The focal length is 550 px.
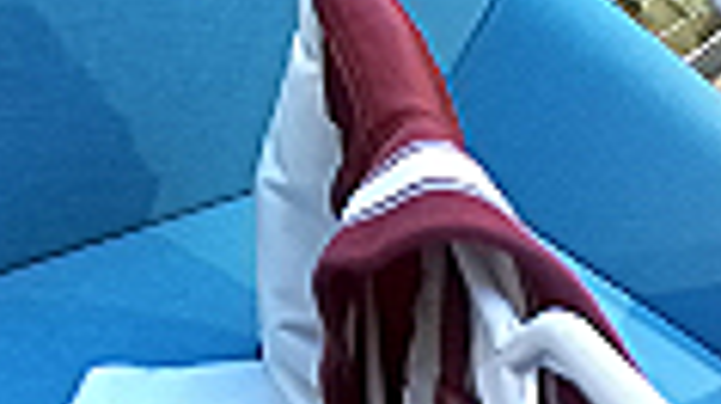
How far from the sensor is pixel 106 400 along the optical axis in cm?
38.8

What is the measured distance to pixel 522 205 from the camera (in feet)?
3.175

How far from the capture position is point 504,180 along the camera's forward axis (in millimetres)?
953

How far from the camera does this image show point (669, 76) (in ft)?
2.587
